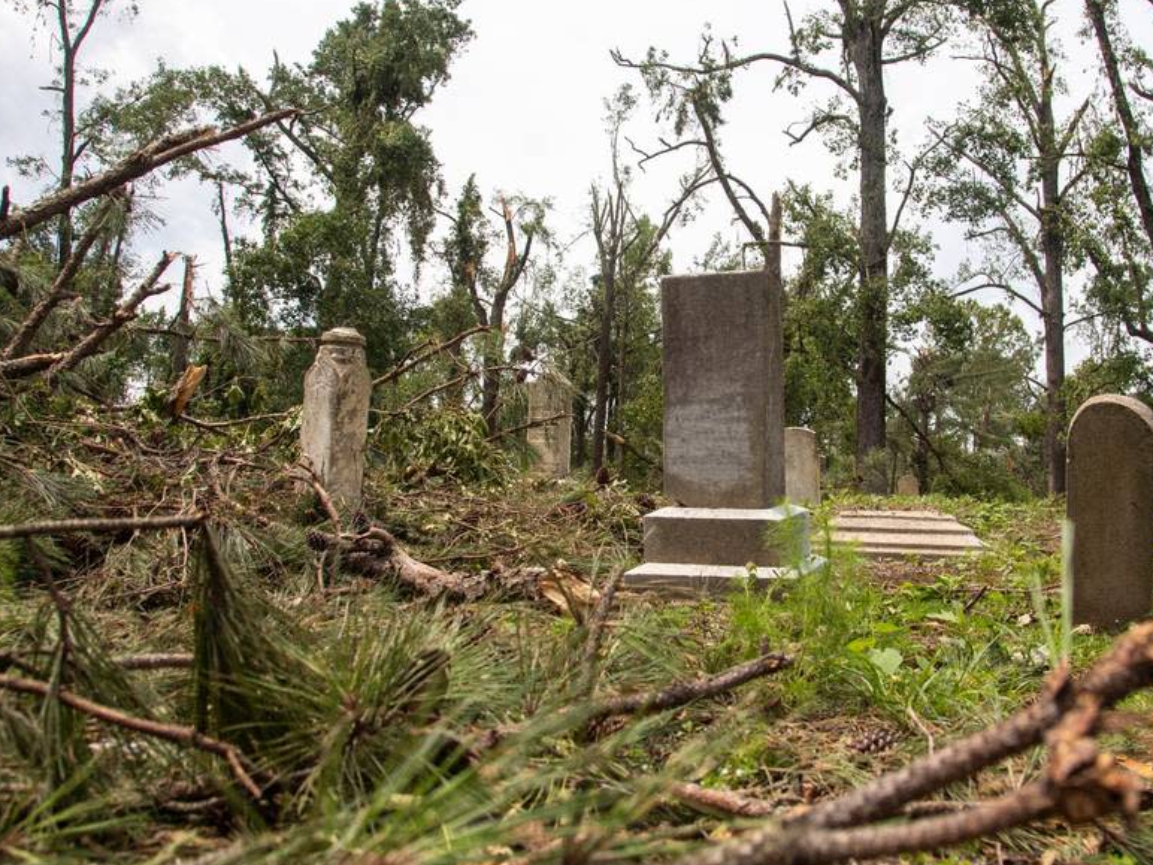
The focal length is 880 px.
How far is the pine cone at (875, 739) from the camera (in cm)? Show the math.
Opposite edges: (852, 748), (901, 733)
Real size ~ 15.0 cm
Size in pixels = sqrt((901 - 852)**2 + (748 - 733)**2) = 51 px
Depth = focal length * real size / size in pixels = 880 * 15.0 / 51 = 258.8 cm
